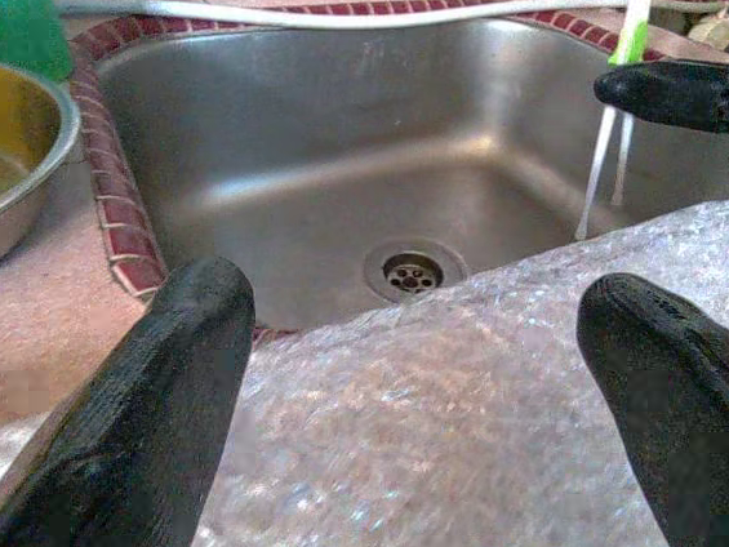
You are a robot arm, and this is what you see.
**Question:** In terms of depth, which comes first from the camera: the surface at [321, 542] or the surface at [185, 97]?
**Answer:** surface at [321, 542]

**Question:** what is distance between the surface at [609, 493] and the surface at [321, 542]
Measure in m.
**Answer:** 0.062

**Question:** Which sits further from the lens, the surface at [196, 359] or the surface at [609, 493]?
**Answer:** surface at [609, 493]

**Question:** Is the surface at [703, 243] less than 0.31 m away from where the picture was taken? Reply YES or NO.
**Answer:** YES

